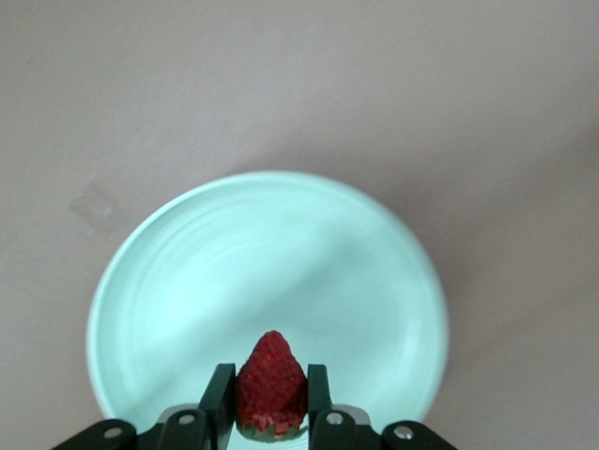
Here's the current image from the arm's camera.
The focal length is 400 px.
20 in — is the mint-green plate at [168, 284] closer than that to the camera? (Y/N)
Y.
Any strawberry in view? (Y/N)
Y.
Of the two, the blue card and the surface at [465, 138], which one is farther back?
This image doesn't seem to have a blue card in it.
